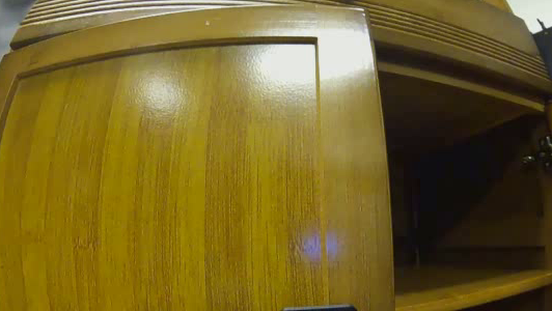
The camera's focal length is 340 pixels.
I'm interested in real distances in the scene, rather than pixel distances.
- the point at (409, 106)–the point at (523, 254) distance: 256 millimetres
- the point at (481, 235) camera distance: 391 millimetres
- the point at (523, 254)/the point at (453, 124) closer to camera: the point at (523, 254)
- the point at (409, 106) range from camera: 347 millimetres
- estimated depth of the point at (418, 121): 395 millimetres
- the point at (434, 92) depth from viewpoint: 305 millimetres
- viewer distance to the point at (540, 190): 303 millimetres
